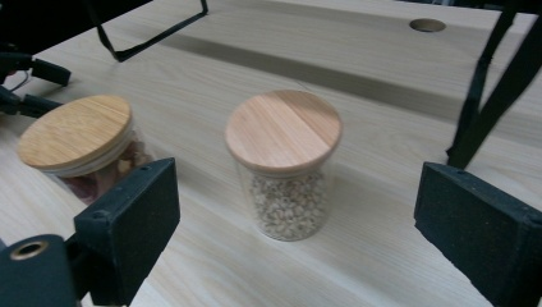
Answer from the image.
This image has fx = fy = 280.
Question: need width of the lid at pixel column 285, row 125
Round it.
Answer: 6 centimeters.

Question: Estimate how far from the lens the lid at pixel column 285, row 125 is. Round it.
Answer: 16 centimeters.

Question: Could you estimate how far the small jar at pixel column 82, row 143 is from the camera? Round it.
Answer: 16 centimeters.

